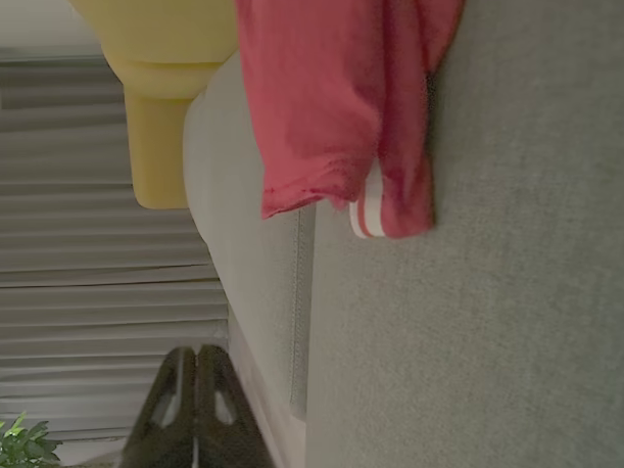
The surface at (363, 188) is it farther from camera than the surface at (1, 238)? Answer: no
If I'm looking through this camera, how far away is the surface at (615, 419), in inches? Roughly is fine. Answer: Maybe 5 inches.
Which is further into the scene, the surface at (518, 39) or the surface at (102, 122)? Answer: That would be the surface at (102, 122).
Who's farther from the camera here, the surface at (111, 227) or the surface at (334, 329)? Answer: Probably the surface at (111, 227).
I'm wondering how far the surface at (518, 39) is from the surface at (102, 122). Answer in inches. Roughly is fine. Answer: I'd say 143 inches.
